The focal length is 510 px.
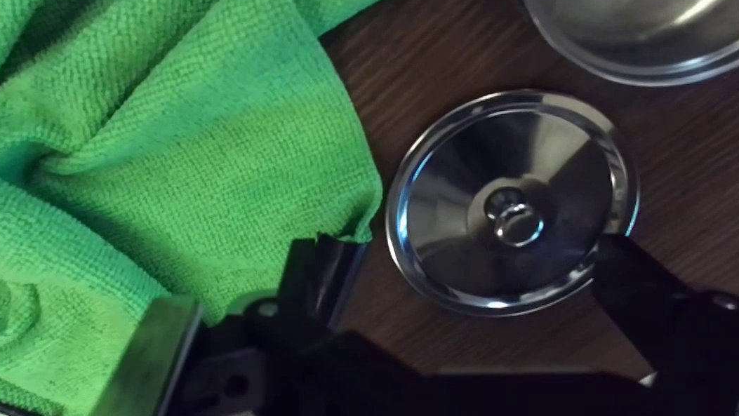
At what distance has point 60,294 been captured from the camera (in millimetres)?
207

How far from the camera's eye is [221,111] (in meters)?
0.17

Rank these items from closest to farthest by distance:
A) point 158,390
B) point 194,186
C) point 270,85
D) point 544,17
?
1. point 158,390
2. point 544,17
3. point 270,85
4. point 194,186

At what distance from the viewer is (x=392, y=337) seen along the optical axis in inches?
9.15

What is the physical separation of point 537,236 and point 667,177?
0.06 m

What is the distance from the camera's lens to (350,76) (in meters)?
0.18

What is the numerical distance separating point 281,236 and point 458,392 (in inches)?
4.91

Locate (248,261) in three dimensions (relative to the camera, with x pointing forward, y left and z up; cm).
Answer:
(20.5, 4.8, -2.1)

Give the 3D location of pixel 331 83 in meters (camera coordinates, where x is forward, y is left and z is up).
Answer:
(0.173, 0.013, 0.042)

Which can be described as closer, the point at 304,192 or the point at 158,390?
the point at 158,390

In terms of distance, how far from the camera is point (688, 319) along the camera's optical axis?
0.12 metres

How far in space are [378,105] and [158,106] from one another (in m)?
0.07

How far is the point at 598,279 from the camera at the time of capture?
0.16 metres

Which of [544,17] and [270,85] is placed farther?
[270,85]

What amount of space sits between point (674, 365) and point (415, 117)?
118 millimetres

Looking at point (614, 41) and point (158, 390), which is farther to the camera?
point (614, 41)

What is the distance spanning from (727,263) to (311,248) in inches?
7.20

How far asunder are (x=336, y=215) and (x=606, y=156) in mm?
104

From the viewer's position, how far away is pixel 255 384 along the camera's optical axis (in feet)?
0.37

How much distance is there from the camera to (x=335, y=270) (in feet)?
0.64

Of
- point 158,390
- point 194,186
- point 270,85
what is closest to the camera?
point 158,390

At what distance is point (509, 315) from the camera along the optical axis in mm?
223

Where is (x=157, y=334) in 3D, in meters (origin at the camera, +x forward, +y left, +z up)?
(0.106, 0.043, -0.026)
